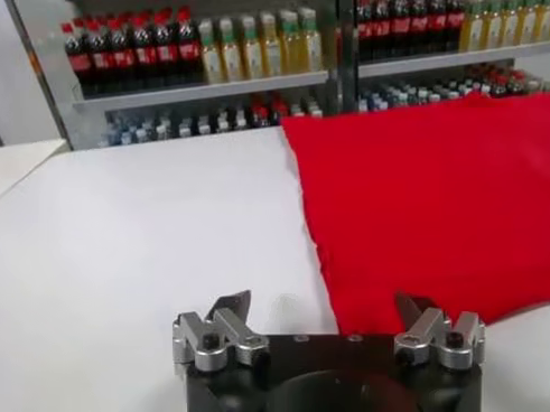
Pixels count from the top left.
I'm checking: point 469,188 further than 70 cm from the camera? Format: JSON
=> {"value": false}
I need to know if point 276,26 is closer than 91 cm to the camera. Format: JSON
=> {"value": false}
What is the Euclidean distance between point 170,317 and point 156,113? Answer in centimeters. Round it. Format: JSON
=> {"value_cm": 145}
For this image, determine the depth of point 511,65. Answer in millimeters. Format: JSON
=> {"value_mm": 1684}
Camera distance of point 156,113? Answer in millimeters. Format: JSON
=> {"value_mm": 1579}
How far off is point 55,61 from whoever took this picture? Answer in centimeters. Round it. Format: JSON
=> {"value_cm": 128}
